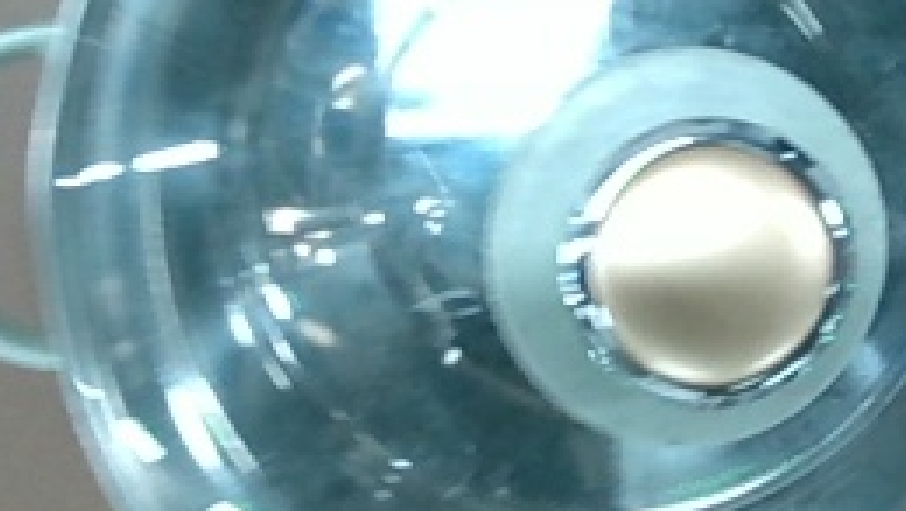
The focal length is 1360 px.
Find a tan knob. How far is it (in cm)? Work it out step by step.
Position in the image: (722, 260)
Opposite edges: (585, 267), (834, 267)
Apparent size = 834 - 585 = 249 px
True size ~ 3.9 cm
Depth = focal length * true size / apparent size = 1360 * 3.9 / 249 = 21.3 cm
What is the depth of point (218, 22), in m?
0.281
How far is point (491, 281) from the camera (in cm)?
24.1
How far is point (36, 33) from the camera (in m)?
0.270
